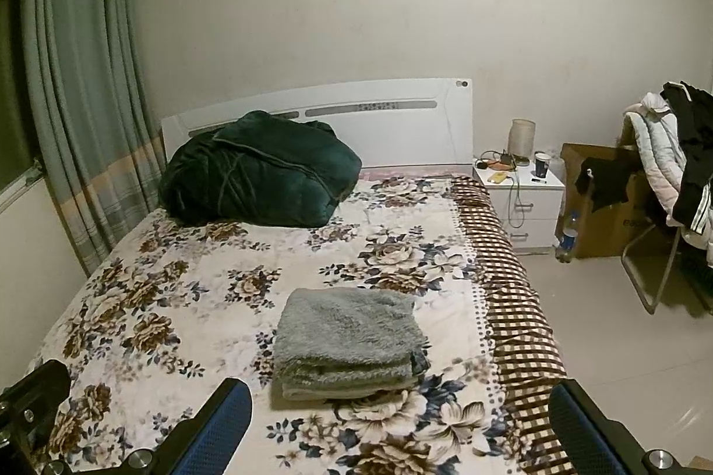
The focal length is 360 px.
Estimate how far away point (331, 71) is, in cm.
171.5
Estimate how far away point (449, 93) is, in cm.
180.2
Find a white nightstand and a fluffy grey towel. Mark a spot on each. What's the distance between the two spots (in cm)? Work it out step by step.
White nightstand: at (529, 205), depth ≈ 189.7 cm
Fluffy grey towel: at (360, 357), depth ≈ 73.4 cm
Offset in the image plane ≈ 97.2 cm
Depth offset = 189.7 - 73.4 = 116.3 cm
Distance = √(offset in the image plane² + depth offset²) = √(97.2² + 116.3²) = 151.6 cm
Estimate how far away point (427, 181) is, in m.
1.745
